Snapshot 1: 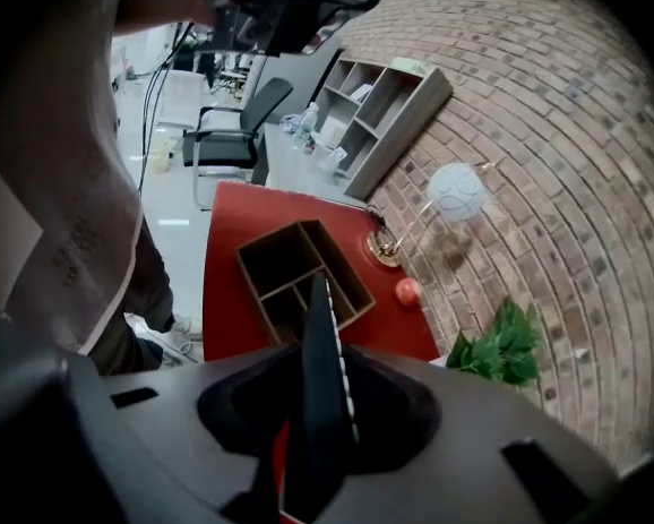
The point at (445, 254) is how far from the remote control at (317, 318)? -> It comes to 0.571m.
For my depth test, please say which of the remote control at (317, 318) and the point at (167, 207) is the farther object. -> That's the point at (167, 207).
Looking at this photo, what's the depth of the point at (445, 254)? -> Its depth is about 0.510m.
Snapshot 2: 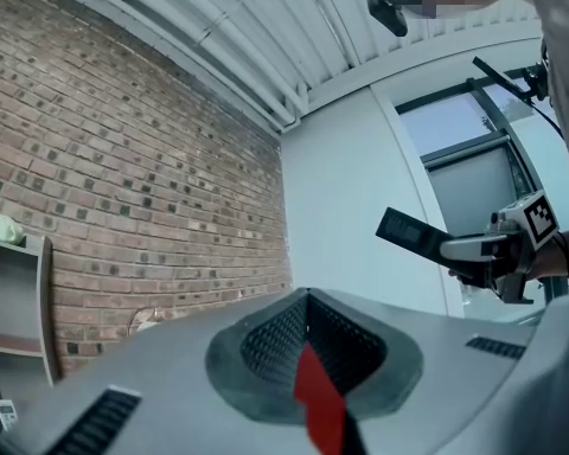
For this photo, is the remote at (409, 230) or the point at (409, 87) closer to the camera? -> It looks like the remote at (409, 230) is nearer.
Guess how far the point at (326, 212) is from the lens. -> Looks like 1.368m.
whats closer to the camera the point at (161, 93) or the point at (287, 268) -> Pretty sure it's the point at (161, 93).
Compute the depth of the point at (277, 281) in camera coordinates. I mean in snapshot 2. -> 1.320m.
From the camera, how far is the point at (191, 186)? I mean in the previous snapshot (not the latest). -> Around 1.250m.
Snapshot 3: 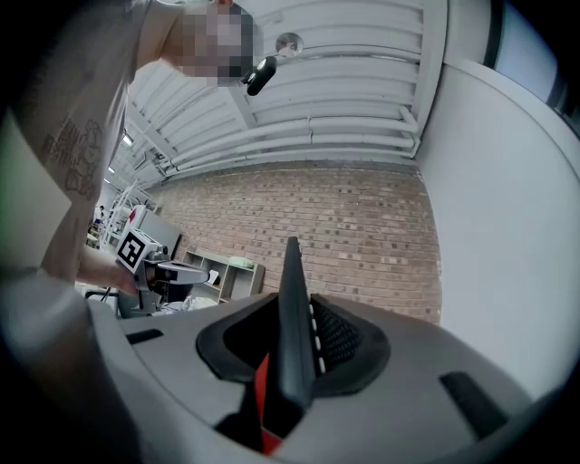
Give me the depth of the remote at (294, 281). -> Depth: 0.107m.
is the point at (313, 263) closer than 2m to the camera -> yes
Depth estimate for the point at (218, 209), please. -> That's 1.528m.
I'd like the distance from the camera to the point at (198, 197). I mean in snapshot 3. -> Depth: 1.773m.
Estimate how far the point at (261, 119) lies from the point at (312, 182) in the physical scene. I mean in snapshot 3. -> Estimated: 1.139m.
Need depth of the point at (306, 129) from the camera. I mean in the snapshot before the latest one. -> 1.620m.
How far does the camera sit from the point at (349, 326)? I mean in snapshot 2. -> Maybe 0.074m.
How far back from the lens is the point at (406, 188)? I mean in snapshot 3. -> Depth: 1.054m.
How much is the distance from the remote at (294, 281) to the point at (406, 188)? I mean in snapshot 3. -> ~1.504m
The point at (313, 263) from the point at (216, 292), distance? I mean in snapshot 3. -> It's about 0.912m.
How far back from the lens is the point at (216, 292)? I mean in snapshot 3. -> 1.082m from the camera.
